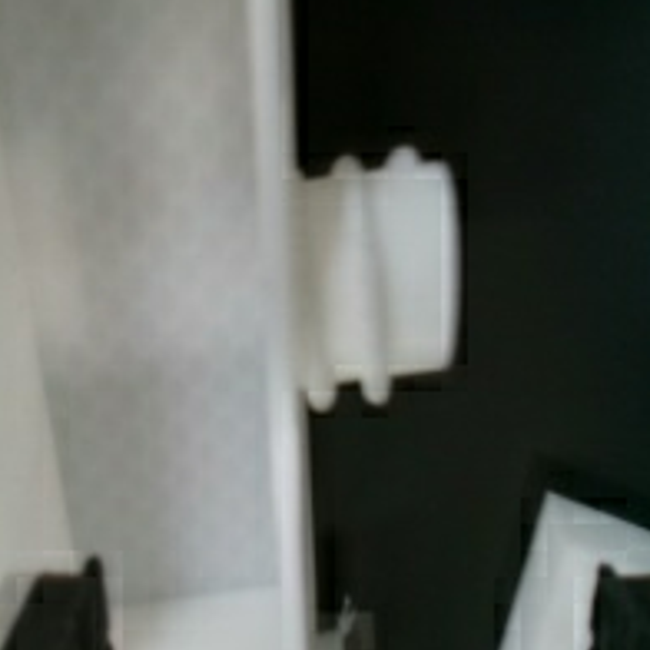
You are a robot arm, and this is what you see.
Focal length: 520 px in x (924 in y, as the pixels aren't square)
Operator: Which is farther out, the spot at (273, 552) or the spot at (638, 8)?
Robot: The spot at (273, 552).
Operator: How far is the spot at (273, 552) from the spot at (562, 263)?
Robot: 0.08 metres.
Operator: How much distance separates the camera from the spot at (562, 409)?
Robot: 0.13 metres.
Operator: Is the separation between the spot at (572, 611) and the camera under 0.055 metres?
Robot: No.
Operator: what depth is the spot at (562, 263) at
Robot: 0.12 metres.
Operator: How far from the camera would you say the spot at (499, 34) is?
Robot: 0.11 metres.
